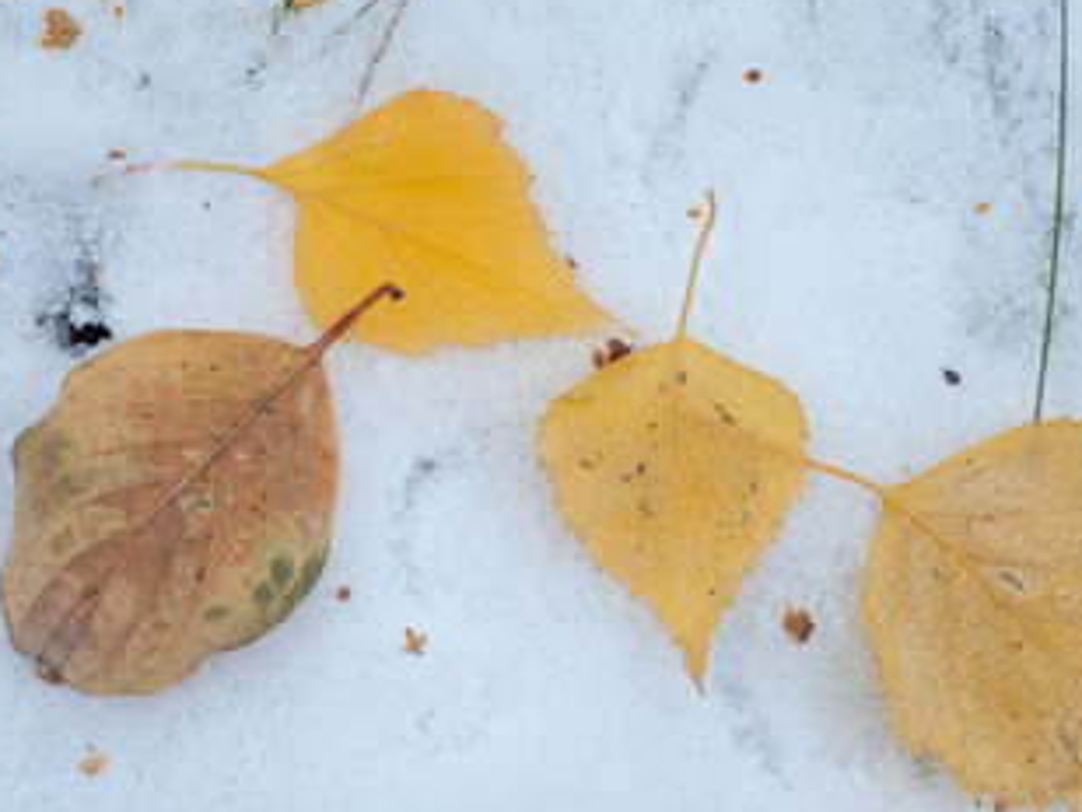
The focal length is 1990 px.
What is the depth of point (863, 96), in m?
0.269
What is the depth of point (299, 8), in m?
0.270
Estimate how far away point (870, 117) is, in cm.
26.9
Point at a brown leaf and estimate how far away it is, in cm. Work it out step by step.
Position in the image: (169, 505)
Edge pixels: (47, 663), (383, 288)
Size in pixels = √((383 - 47)² + (663 - 288)²) = 504 px
Actual size ≈ 6.5 cm
Distance = focal length × actual size / size in pixels = 1990 × 6.5 / 504 = 25.7 cm
